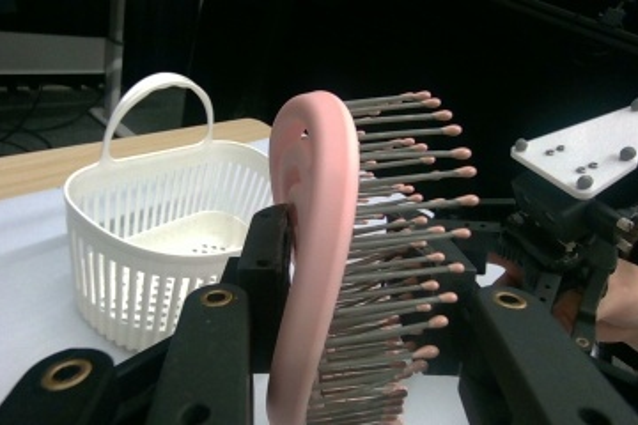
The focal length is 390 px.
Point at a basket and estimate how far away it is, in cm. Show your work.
Location: (162, 206)
Edge pixels: (78, 303), (212, 136)
Apparent size = √((212 − 78)² + (303 − 136)²) = 214 px
Real size ≈ 15.2 cm
Depth = focal length × real size / apparent size = 390 × 15.2 / 214 = 27.7 cm
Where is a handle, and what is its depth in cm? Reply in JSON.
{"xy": [162, 80], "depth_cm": 24.4}
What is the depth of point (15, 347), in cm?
23.7
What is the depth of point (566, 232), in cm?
22.0
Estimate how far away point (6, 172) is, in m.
0.385
